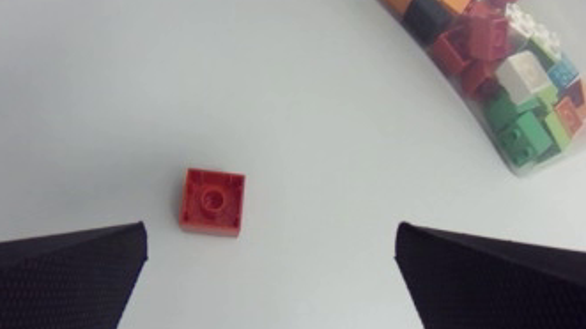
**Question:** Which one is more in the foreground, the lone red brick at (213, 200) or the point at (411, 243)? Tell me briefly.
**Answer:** The point at (411, 243).

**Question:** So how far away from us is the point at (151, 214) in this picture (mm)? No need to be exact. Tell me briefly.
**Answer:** Depth: 221mm.

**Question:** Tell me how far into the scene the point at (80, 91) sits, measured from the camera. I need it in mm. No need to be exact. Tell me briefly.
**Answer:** Roughly 241mm.

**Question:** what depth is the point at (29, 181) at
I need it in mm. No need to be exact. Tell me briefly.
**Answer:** Somewhere near 210mm.

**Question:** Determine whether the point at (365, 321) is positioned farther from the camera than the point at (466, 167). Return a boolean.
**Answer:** False

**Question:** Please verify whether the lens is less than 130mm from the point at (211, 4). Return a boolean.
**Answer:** False

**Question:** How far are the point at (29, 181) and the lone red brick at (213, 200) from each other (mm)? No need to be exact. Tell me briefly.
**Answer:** Best guess: 118mm.

